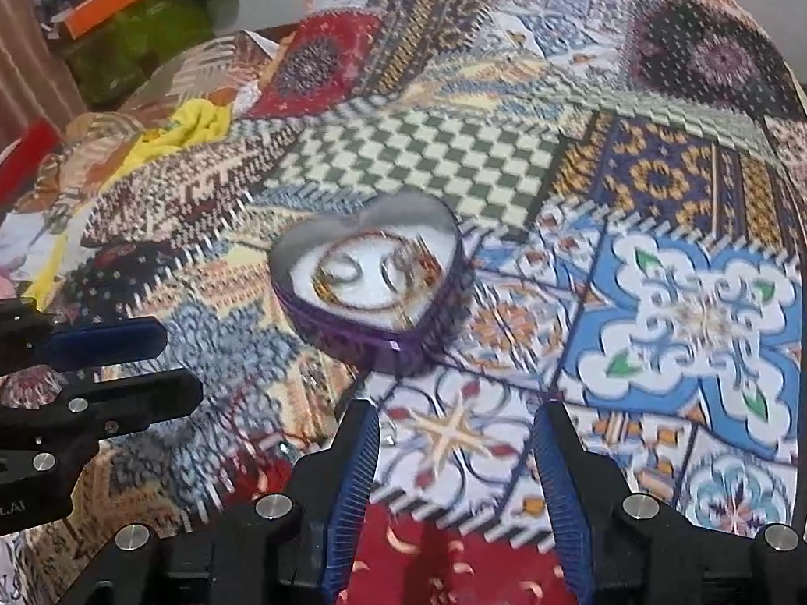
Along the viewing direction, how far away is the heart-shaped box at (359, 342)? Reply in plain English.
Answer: Looks like 0.211m.
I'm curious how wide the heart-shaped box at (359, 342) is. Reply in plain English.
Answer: 0.089m, roughly.
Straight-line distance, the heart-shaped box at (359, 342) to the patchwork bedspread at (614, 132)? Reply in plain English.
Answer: Looks like 0.252m.
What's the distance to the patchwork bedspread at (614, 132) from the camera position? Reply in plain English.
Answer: 0.334m from the camera.
